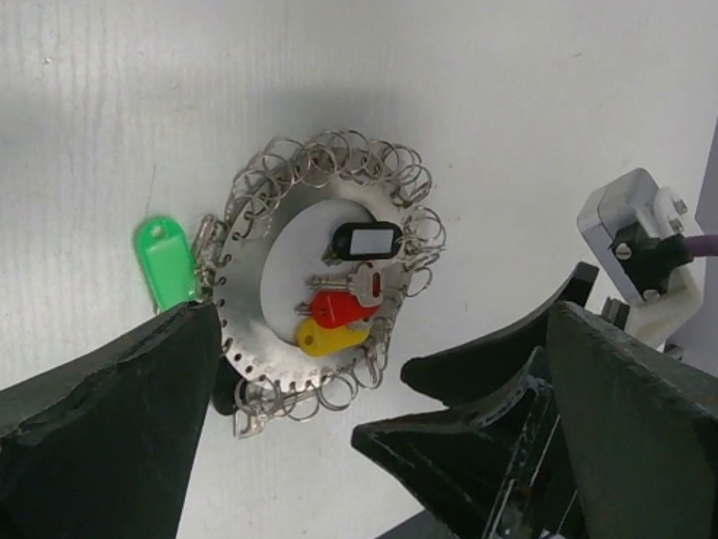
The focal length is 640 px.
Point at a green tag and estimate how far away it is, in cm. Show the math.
Location: (160, 244)
Opposite edges: (143, 269), (191, 251)
Span in pixels = √((191 − 143)² + (269 − 251)²) = 51 px
True span ≈ 2.3 cm
Depth = focal length × true span ÷ span in pixels = 640 × 2.3 ÷ 51 = 28.9 cm
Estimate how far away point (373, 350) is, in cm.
38.9
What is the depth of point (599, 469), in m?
0.113
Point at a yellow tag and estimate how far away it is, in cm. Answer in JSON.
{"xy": [319, 340], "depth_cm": 35.8}
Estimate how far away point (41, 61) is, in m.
0.239
